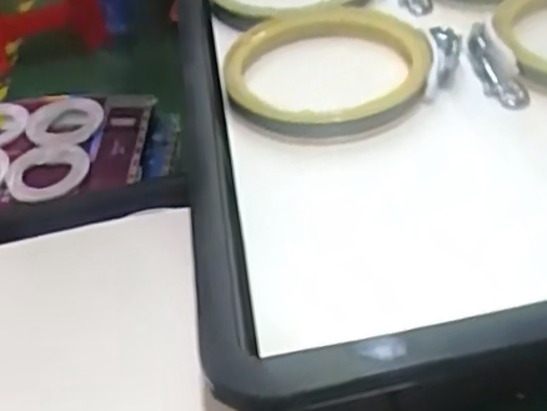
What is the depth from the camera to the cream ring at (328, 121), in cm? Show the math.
Opposite edges: (224, 86), (433, 59)
True size across the view ~ 12.8 cm
Size in the image = sqrt((433 - 224)**2 + (86 - 59)**2) = 211 px
Focal length ~ 710 px
Depth = focal length * true size / size in the image = 710 * 12.8 / 211 = 43.1 cm
